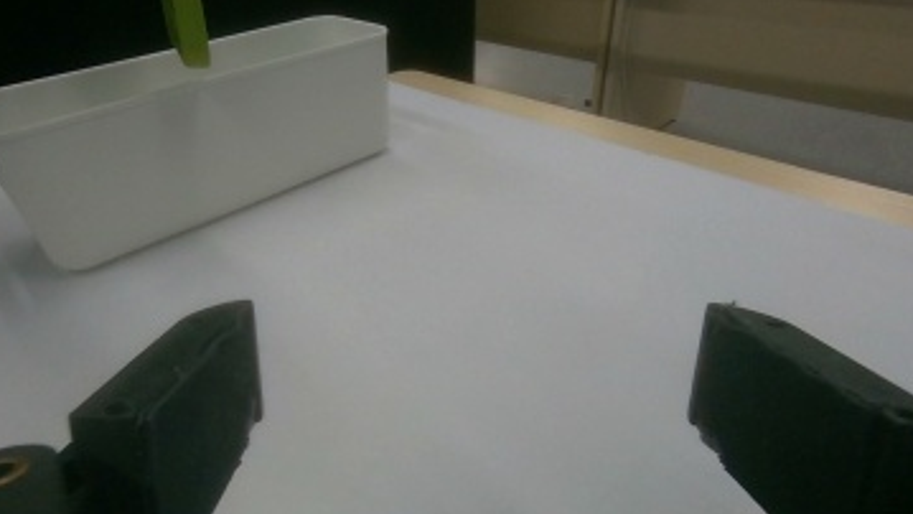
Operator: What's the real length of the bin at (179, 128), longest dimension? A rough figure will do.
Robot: 10 in
